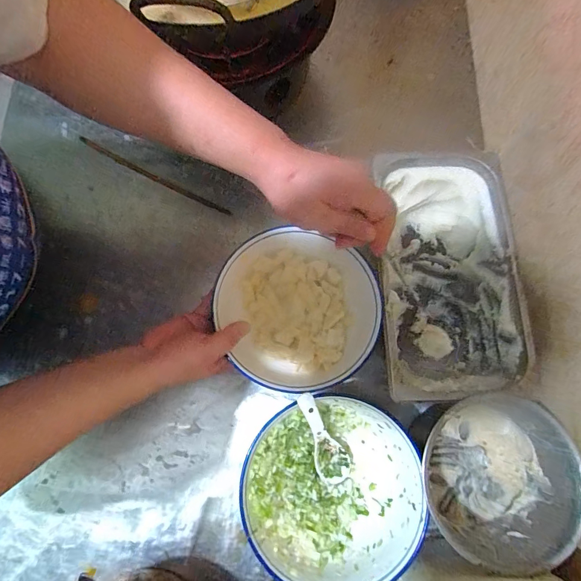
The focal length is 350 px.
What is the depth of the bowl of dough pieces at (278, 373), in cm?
45.4
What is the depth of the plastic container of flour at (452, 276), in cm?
48.9
